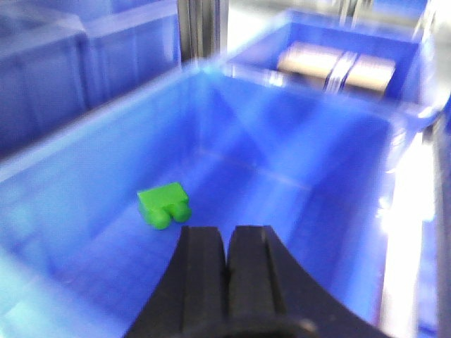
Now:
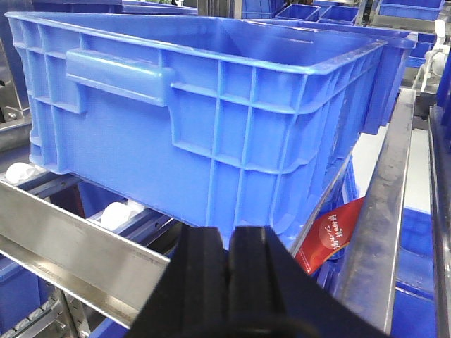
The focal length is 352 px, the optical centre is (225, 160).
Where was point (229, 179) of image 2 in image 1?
out of view
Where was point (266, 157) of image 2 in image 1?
out of view
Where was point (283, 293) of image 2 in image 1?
on the gripper
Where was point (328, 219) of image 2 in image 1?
hidden
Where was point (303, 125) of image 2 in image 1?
out of view
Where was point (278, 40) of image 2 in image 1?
[272, 103]
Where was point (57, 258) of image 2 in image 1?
out of view
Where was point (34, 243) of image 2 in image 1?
out of view
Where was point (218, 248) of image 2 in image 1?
on the gripper
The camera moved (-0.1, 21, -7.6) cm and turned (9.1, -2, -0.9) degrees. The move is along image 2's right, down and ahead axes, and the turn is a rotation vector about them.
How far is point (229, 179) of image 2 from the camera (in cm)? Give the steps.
Match in image 1: out of view, so can't triangulate
Estimated depth: about 27.3 cm
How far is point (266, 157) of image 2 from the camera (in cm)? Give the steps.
Match in image 1: out of view, so can't triangulate
Estimated depth: about 25.4 cm
